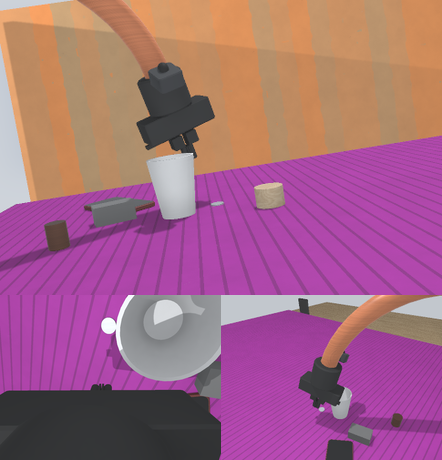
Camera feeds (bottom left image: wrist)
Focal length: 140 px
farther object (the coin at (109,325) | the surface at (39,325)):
The surface at (39,325).
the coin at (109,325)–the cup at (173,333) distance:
7.8 cm.
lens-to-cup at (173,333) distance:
16.3 cm.
